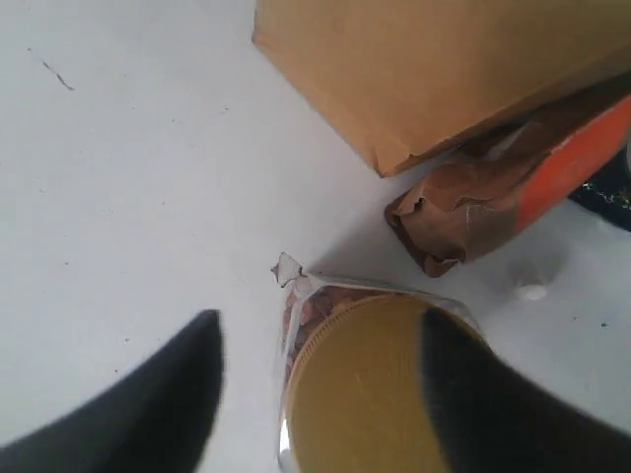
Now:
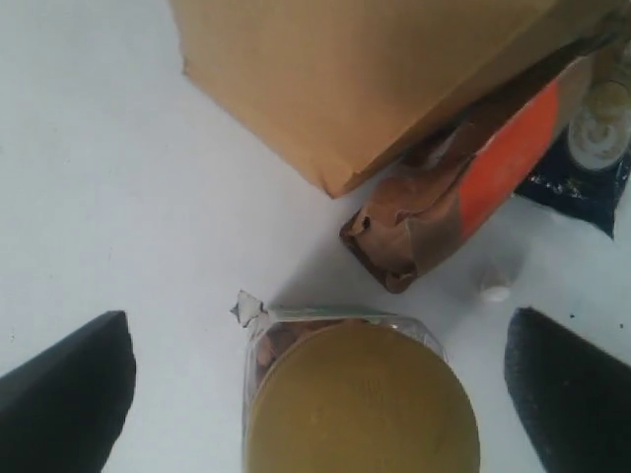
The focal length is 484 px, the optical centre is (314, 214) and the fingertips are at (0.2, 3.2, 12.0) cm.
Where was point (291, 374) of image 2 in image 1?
[341, 333]
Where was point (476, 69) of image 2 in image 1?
[581, 69]
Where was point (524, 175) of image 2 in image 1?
[583, 180]
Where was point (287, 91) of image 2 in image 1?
[363, 67]
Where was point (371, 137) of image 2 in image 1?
[444, 122]
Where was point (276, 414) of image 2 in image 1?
[323, 368]
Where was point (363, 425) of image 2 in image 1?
[403, 391]
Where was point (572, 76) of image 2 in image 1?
out of view
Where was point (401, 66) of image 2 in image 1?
[499, 56]
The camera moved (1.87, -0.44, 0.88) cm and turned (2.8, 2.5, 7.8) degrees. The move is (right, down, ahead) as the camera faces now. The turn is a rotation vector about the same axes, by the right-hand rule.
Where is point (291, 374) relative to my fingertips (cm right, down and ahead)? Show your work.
Match in image 1: (341, 333)
Lens distortion: small
Without the rotation = (341, 333) rotated by (-2.8, -2.5, -7.8) degrees = (338, 355)
Disparity in x = 338 - 291 = 47 px
Pixels from centre = 338 - 314 = 24 px
Depth = (focal length × move right - pixels from centre × move ahead) / disparity = (484 × 1.87 - 24 × 0.88) / 47 = (905.08 - 21.12) / 47 = 883.96 / 47 = 18.8 cm
Right of the camera = (x - centre x) × depth / focal length = (291 - 314) × 18.8 / 484 = -0.9 cm
Down from the camera = (y - centre y) × depth / focal length = (374 - 214) × 18.8 / 484 = 6.2 cm
From the fingertips = (right, down, depth) - fingertips = (-0.9, 6.2, 18.8) - (0.2, 3.2, 12.0) = (-1.1, 3.0, 6.8) cm
Between the fingers? no
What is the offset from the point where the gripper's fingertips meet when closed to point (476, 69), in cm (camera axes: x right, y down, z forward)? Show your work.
Match in image 1: (581, 69)
Lens distortion: small
Without the rotation = (581, 69) rotated by (-2.8, -2.5, -7.8) degrees = (531, 65)
Disparity in x = 531 - 476 = 55 px
Pixels from centre = 531 - 314 = 217 px
Depth = (focal length × move right - pixels from centre × move ahead) / disparity = (484 × 1.87 - 217 × 0.88) / 55 = (905.08 - 190.96) / 55 = 714.12 / 55 = 13.0 cm
Right of the camera = (x - centre x) × depth / focal length = (476 - 314) × 13.0 / 484 = 4.4 cm
Down from the camera = (y - centre y) × depth / focal length = (69 - 214) × 13.0 / 484 = -3.9 cm
From the fingertips = (right, down, depth) - fingertips = (4.4, -3.9, 13.0) - (0.2, 3.2, 12.0) = (4.2, -7.1, 1.0) cm
Between the fingers? no
